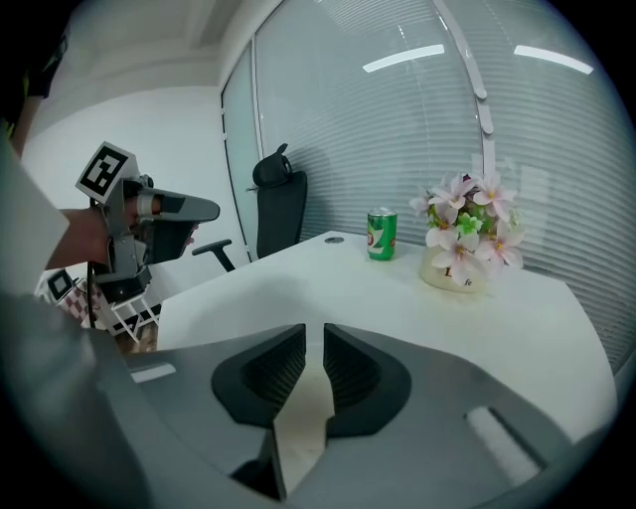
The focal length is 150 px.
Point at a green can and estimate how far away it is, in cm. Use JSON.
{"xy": [381, 220], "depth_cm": 29.7}
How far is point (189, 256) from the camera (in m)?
1.47
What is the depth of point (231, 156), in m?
1.32
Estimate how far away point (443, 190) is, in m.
0.17
